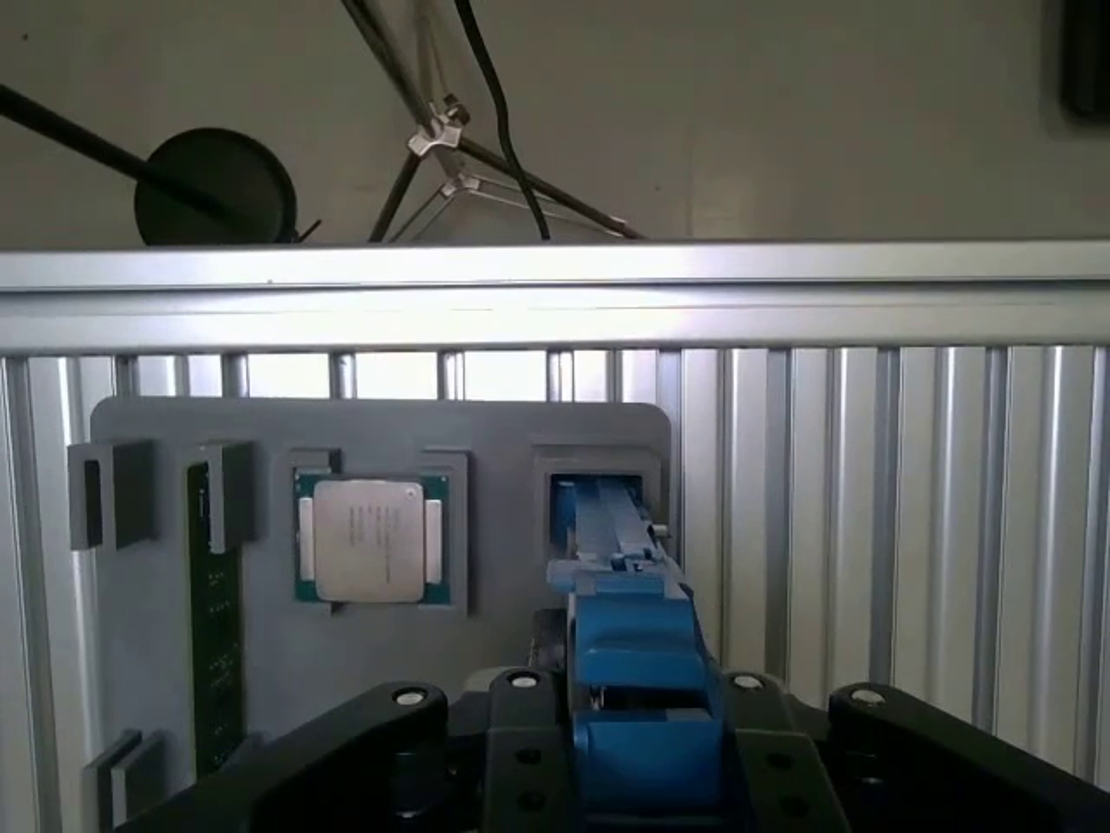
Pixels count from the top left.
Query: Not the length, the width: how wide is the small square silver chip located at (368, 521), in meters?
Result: 0.037 meters
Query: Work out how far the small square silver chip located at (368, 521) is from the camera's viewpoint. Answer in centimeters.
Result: 23.3 centimeters
